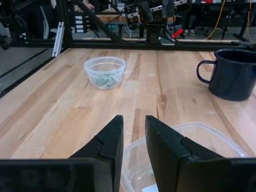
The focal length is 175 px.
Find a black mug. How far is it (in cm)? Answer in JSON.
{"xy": [234, 74], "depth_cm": 36.6}
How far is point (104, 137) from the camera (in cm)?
7.6
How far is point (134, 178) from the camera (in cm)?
24.0
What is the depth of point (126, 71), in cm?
54.0
